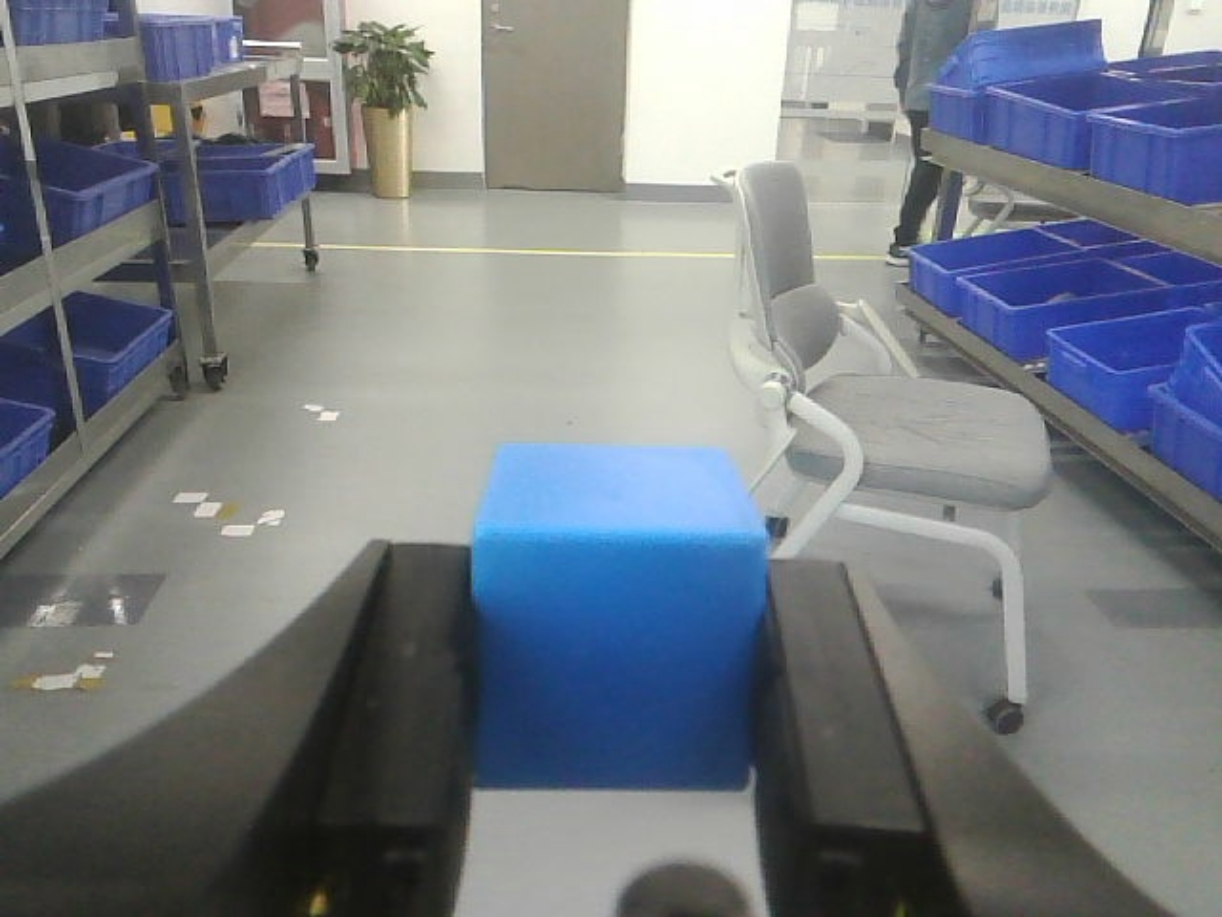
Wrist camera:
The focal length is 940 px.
[request] Would the blue block at pixel (621, 554) make it through a 7 centimetres-wide passage? True or false?
[reply] true
[request] Which has the larger depth value, the blue bin at pixel (1104, 371) or the blue block at pixel (621, 554)?
[reply] The blue bin, I'd say.
